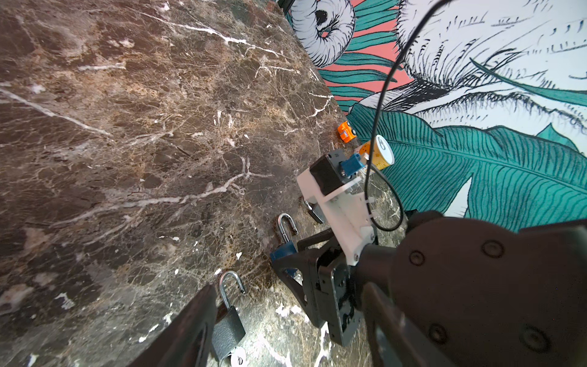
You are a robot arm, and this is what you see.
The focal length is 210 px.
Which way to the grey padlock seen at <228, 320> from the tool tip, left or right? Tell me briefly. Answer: To center on the grey padlock seen at <228, 320>, the arm must translate left.
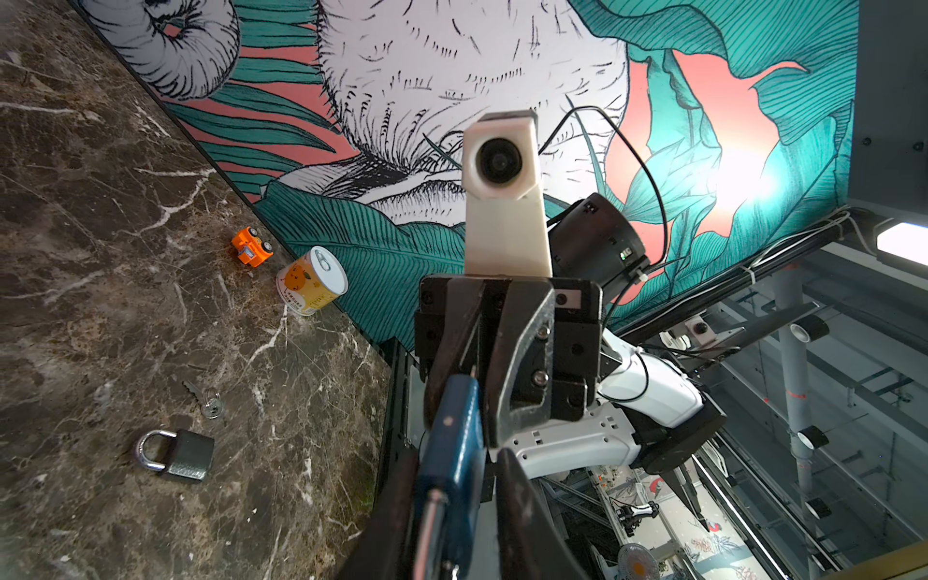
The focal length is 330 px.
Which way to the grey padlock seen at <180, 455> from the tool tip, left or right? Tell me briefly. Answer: To center on the grey padlock seen at <180, 455>, the arm must translate left.
